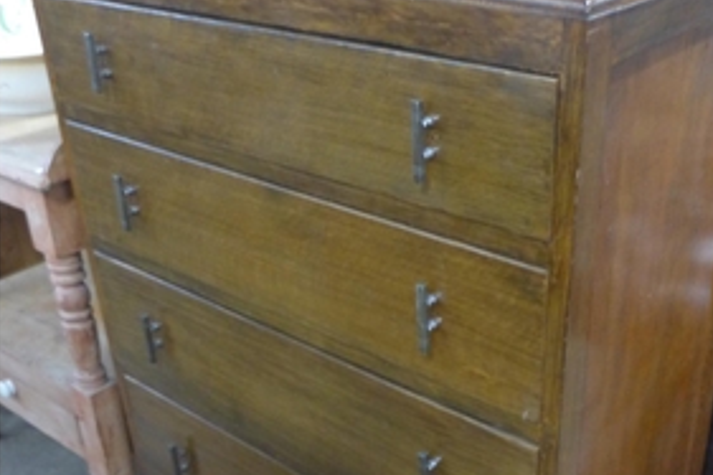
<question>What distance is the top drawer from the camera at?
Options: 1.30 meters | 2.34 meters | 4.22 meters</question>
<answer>1.30 meters</answer>
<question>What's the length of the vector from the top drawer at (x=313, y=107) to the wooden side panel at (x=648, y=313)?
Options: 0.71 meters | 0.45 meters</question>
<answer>0.45 meters</answer>
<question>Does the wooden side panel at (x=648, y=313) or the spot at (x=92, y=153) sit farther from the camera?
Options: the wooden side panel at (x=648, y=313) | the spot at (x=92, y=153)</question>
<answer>the spot at (x=92, y=153)</answer>
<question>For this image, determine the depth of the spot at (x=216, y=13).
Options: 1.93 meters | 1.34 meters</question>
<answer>1.34 meters</answer>
